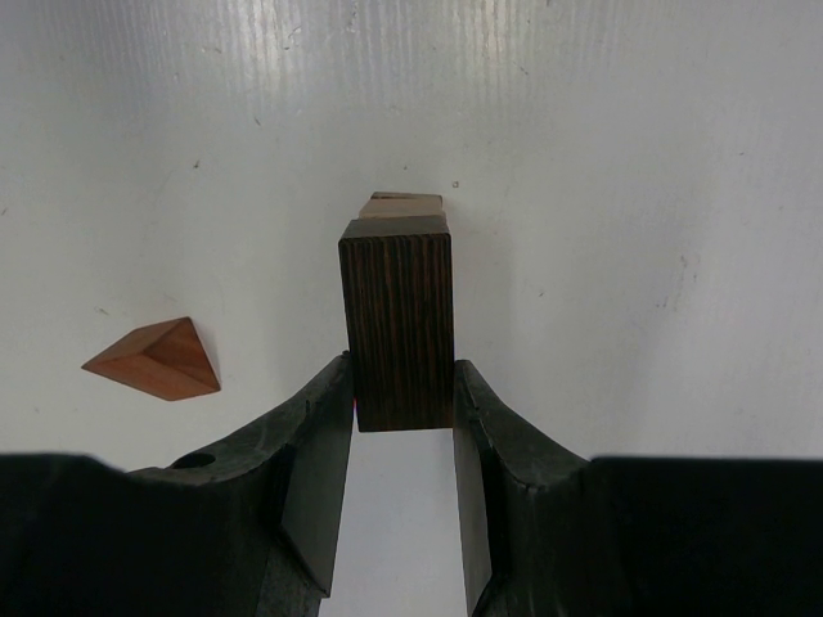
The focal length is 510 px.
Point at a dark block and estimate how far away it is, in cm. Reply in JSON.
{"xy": [400, 310], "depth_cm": 13.7}
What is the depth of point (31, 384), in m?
0.256
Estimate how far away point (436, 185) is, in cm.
21.9
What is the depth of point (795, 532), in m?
0.030
